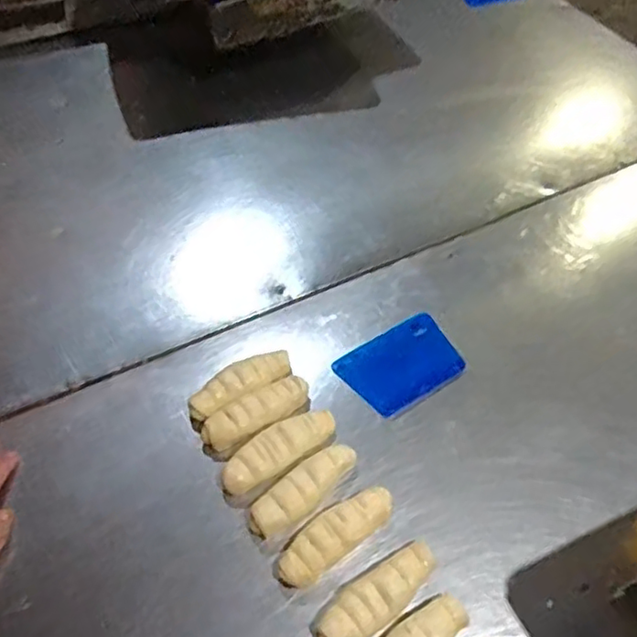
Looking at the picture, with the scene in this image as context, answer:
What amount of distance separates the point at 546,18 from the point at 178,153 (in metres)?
0.791

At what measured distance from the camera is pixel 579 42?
3.826 ft

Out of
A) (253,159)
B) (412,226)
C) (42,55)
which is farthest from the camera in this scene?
(42,55)

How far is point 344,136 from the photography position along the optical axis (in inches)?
37.32

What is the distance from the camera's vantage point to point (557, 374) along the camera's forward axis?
70.6cm

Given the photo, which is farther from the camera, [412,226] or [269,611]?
[412,226]

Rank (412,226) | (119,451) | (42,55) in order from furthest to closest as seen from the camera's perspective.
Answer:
(42,55) > (412,226) > (119,451)

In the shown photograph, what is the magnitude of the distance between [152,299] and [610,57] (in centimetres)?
95.8

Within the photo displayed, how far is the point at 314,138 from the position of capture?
0.946 meters

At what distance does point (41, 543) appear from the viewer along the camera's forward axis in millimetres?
568

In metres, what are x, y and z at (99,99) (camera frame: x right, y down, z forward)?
(-0.361, -0.362, 1.011)

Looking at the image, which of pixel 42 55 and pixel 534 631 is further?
pixel 42 55

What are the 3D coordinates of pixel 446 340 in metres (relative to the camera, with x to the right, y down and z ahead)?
(0.145, 0.024, 0.706)

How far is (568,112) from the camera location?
39.73 inches

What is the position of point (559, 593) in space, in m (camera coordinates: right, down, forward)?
(0.214, 0.244, 0.558)

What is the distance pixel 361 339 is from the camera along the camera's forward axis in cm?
71.2

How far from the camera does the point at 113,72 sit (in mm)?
1030

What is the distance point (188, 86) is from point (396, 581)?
0.805 m

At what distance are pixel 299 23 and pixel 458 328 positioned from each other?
1.923ft

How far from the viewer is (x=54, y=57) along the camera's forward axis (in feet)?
3.529

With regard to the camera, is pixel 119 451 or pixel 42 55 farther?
pixel 42 55

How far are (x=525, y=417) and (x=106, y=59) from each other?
899 mm

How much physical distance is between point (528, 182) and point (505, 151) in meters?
0.076
